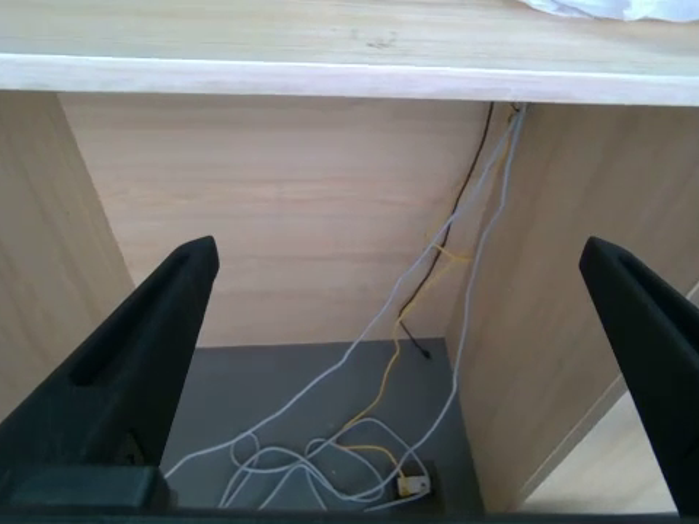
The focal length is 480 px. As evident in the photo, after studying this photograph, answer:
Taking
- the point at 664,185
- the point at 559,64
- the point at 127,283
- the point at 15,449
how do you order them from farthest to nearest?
1. the point at 127,283
2. the point at 664,185
3. the point at 559,64
4. the point at 15,449

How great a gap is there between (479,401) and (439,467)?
178 mm

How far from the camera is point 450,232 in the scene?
3.188 feet

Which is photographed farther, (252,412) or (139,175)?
(252,412)

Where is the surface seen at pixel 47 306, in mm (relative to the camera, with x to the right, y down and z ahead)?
(-427, 64, 691)

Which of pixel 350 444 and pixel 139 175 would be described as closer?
pixel 139 175

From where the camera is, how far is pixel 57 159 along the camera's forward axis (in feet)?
2.401

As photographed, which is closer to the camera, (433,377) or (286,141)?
(286,141)

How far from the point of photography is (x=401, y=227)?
97.3 cm

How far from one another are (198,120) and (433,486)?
2.815 ft

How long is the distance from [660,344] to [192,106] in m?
0.778

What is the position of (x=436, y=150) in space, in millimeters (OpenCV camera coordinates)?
(151, -194, 846)

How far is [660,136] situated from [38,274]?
78.9 cm

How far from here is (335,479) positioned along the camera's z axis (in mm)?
1018

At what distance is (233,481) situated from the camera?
1.008m

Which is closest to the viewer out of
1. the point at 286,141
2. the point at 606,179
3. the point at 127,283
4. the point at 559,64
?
the point at 559,64

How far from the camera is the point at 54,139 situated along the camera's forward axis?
0.730 meters

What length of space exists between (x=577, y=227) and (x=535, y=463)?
1.327ft

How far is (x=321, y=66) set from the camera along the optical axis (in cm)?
26.6

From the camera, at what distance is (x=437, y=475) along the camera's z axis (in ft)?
3.383

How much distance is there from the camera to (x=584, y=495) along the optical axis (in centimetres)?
81.2

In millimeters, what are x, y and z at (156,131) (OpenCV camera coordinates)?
(-310, -208, 787)
